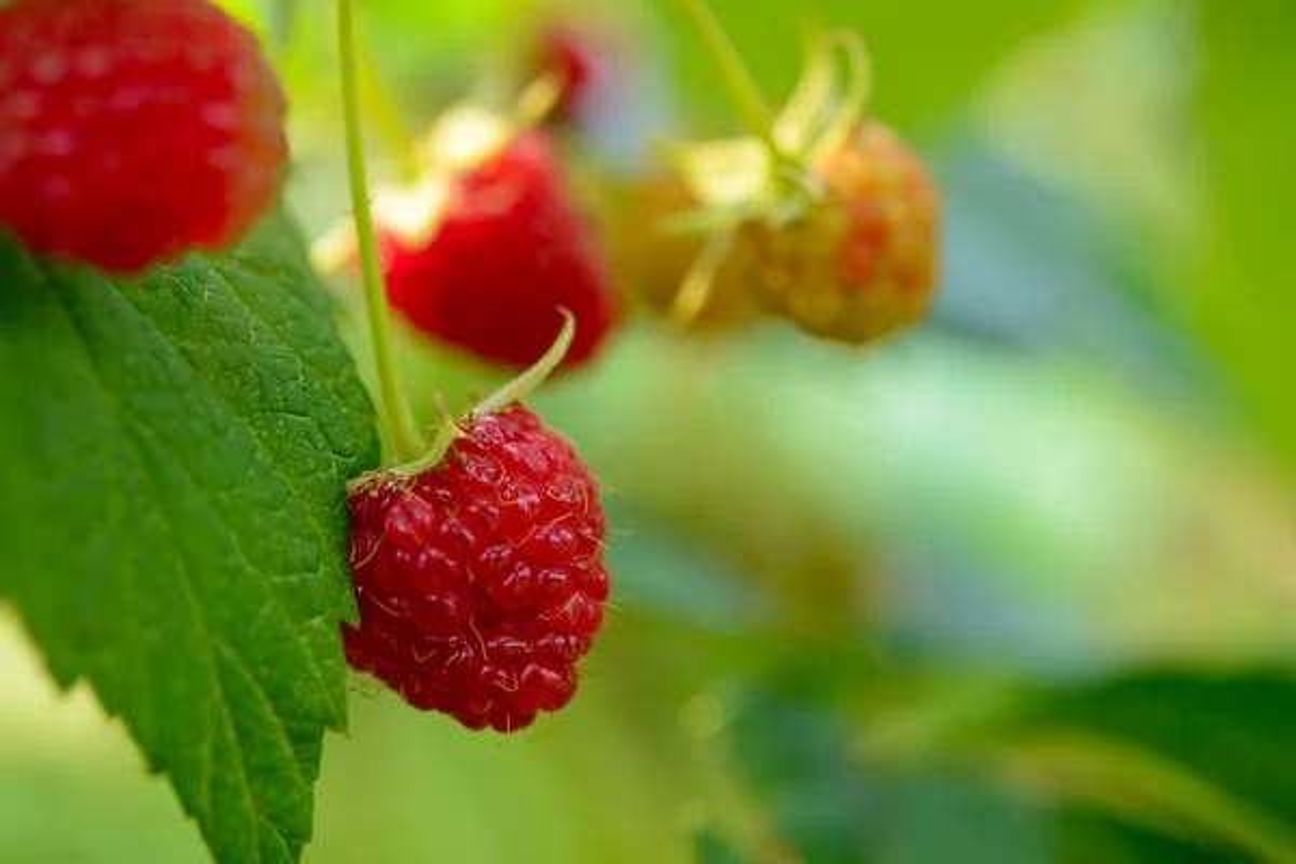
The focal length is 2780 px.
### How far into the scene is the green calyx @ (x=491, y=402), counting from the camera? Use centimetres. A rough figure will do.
18 centimetres

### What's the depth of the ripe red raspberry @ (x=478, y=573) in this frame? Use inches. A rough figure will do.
7 inches

